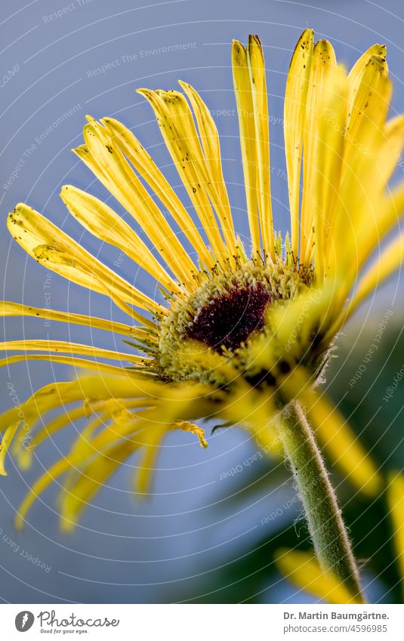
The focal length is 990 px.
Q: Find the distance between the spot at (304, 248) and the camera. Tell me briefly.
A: 15.1 cm or so.
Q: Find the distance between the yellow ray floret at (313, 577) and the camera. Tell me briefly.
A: Somewhere near 15.0 cm.
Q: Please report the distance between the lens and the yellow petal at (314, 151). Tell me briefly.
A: Approximately 14.3 cm.
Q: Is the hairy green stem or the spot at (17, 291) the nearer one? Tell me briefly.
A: The hairy green stem is the nearer one.
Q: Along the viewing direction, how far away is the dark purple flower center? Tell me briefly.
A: It's roughly 15.3 cm from the lens.
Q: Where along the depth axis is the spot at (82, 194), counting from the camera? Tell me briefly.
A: Close to 16.1 cm.
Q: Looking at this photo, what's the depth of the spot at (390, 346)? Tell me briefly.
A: I'd say 16.2 cm.
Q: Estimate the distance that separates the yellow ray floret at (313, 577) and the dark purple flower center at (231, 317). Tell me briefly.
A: ~4.1 cm
